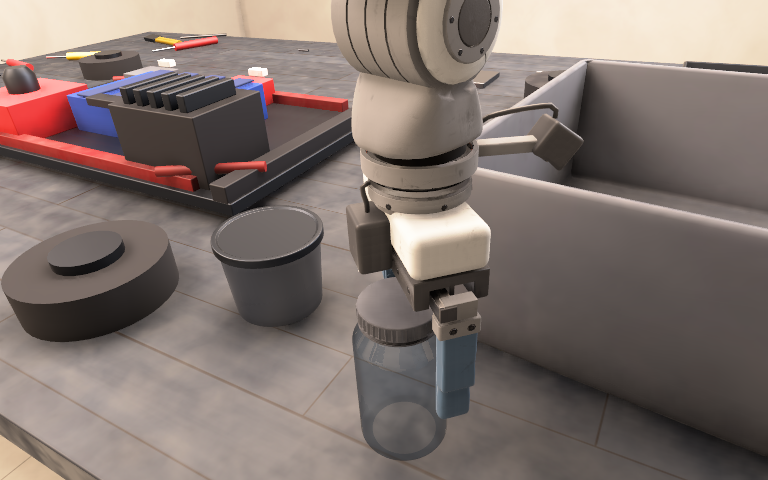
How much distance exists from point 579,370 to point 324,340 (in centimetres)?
24.0

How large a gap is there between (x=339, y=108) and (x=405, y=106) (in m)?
0.82

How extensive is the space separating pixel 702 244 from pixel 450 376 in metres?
0.19

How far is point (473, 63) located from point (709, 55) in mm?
3029

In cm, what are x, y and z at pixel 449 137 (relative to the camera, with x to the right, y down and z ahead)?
(3.5, -5.4, 27.5)

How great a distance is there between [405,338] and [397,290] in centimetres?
4.2

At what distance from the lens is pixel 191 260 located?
0.66m

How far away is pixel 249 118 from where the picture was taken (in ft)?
2.63

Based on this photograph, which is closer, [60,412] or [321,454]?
[321,454]

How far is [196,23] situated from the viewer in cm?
364.9

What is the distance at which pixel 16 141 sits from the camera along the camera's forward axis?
95.1 centimetres

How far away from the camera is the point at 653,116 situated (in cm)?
70.0

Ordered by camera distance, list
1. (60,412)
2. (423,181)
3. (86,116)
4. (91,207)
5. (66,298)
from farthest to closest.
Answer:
(86,116) → (91,207) → (66,298) → (60,412) → (423,181)

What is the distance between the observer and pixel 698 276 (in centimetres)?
35.4

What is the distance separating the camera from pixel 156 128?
2.473ft

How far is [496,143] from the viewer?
312 millimetres

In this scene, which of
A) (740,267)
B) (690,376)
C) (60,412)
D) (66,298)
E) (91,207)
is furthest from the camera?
(91,207)

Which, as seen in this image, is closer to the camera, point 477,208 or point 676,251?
point 676,251

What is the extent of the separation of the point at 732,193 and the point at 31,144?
1121 mm

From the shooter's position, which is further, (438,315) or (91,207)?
(91,207)

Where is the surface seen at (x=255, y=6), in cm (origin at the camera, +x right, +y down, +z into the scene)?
(-96.0, -174.5, 389.3)

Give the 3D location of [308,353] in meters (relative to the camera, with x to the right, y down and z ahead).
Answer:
(-0.073, 0.110, 0.507)

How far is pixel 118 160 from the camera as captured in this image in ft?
2.72
